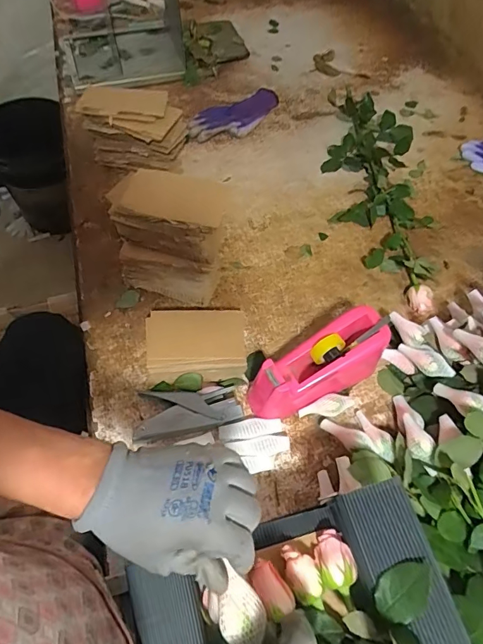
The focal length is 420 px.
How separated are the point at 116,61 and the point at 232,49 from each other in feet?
0.921

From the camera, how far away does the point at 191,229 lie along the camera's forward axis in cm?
55.8

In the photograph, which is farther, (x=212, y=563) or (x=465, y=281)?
(x=465, y=281)

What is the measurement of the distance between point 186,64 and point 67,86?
269mm

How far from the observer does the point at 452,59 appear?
1110 mm

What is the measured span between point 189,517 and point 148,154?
66.6 centimetres

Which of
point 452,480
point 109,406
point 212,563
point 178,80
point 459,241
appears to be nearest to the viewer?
point 212,563

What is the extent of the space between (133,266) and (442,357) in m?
0.479

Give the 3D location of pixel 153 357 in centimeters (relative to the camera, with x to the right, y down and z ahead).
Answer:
(-12.4, 5.0, 59.7)

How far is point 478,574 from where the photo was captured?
0.447 meters

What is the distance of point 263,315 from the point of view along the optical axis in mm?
695

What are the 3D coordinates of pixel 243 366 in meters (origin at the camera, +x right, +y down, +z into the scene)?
(0.002, 0.065, 0.612)

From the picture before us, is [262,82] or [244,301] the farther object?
[262,82]

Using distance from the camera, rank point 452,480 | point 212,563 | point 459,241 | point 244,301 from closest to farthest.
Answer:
point 212,563 < point 452,480 < point 244,301 < point 459,241

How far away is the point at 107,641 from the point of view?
0.326 m

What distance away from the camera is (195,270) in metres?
0.629

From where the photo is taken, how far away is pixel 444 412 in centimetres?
56.2

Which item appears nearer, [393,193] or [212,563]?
[212,563]

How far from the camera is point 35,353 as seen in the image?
62.9 centimetres

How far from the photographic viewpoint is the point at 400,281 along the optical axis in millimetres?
734

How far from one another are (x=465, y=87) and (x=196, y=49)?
65.8 cm

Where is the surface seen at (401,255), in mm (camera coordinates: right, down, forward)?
(287, -119, 758)

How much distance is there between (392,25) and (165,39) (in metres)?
0.663
